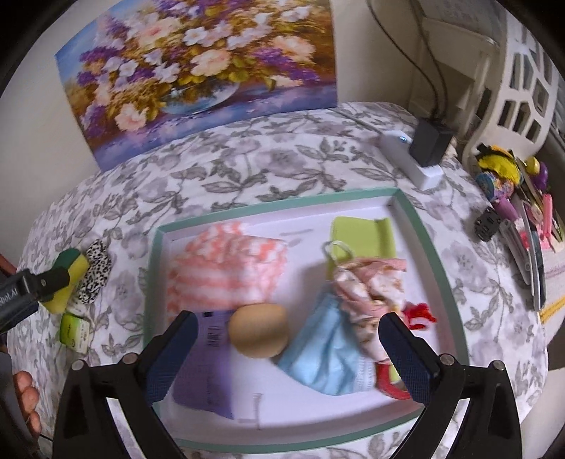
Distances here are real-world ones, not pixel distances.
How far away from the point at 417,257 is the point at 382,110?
0.377 metres

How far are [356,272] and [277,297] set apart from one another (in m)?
0.079

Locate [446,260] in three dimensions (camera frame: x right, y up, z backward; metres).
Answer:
(0.189, -0.014, -0.204)

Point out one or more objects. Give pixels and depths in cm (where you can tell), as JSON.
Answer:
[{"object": "tan round sponge", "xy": [258, 330], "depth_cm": 16.0}, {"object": "pink-white fluffy cloth", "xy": [230, 268], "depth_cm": 17.9}, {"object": "purple cloth", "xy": [201, 371], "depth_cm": 14.8}, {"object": "pink floral cloth", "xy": [367, 282], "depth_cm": 15.0}, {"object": "flower painting", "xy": [198, 71]}, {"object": "green cloth", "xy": [360, 237], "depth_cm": 22.4}]

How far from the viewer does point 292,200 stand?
22.5 cm

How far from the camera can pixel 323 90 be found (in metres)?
0.352

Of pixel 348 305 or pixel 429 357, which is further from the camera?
pixel 348 305

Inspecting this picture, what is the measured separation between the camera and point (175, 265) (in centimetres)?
19.5

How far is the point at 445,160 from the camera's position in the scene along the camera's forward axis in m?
0.293

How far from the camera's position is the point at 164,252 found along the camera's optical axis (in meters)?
0.225

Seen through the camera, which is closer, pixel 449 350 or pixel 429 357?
pixel 429 357

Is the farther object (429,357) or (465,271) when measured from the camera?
(465,271)

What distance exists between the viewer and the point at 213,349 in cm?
15.3

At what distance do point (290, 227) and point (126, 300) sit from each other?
0.732 ft

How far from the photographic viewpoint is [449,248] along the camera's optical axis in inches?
8.32

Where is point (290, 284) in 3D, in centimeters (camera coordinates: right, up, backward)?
(0.5, -3.5, -20.6)

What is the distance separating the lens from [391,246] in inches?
8.21

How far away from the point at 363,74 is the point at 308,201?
0.424 m
